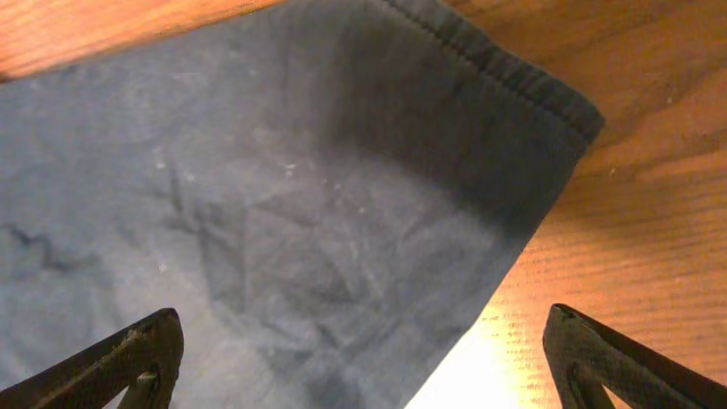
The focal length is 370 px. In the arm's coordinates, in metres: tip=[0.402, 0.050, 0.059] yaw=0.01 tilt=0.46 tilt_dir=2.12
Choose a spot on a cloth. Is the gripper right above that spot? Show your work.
Cloth: pixel (286, 174)
Going straight down, the gripper lands at: (399, 275)
Offset right in the picture ≈ -0.054 m
Offset up in the picture ≈ 0.046 m
Picture right, in the arm's axes = (cos(yaw), sin(yaw)) = (cos(0.01), sin(0.01)) = (1.000, 0.010)
Picture up, in the arm's axes = (-sin(yaw), cos(yaw)) = (-0.010, 1.000)
Move = offset right × picture right + offset up × picture up = -0.054 × (1.000, 0.010) + 0.046 × (-0.010, 1.000) = (-0.054, 0.045) m
Target = tip + move = (0.402, 0.050) + (-0.054, 0.045) = (0.348, 0.095) m
Distance to move = √((-0.054)² + 0.045²) = 0.070 m
Lined up (within 0.02 m)? 0.070 ≥ 0.02, so no
